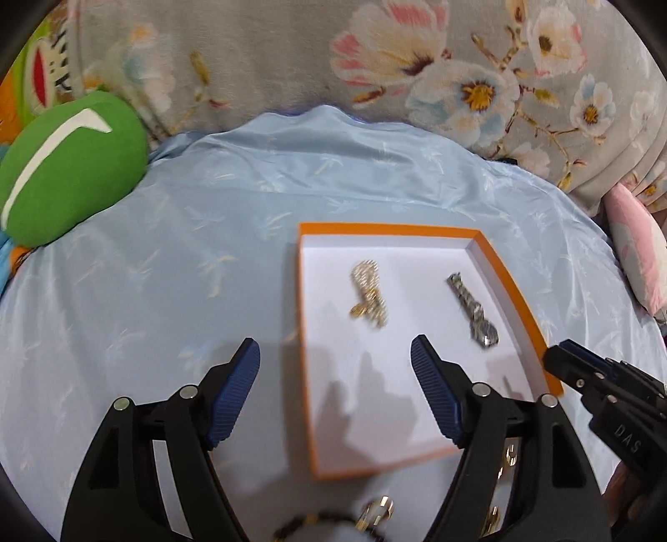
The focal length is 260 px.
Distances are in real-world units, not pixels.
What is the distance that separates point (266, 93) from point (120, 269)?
0.347 meters

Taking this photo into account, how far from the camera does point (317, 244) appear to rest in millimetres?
253

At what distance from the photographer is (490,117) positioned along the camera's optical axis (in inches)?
13.88

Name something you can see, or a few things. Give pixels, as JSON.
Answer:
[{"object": "orange-rimmed box", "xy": [303, 292]}, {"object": "green cushion", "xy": [62, 166]}, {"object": "dark beaded strand", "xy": [308, 520]}, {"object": "pearl bracelet", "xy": [367, 294]}]

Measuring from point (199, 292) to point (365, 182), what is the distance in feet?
0.849

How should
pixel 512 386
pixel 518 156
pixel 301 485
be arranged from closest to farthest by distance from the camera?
pixel 301 485 < pixel 512 386 < pixel 518 156

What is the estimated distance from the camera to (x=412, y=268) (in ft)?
0.821

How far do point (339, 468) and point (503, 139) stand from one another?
23.20 inches

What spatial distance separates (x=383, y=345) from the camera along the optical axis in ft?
0.626

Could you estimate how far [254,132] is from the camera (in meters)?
0.347

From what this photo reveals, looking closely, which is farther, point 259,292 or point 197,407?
point 259,292

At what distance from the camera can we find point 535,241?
30.4 cm

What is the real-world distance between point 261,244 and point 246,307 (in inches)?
3.06

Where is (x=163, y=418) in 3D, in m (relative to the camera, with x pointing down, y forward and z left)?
(0.049, 0.060, 0.056)

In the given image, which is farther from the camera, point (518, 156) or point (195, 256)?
point (518, 156)

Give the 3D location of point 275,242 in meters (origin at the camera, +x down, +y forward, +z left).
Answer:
(-0.030, 0.260, 0.060)

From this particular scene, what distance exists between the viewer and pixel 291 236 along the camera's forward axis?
26.8 centimetres

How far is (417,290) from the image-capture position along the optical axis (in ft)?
0.760
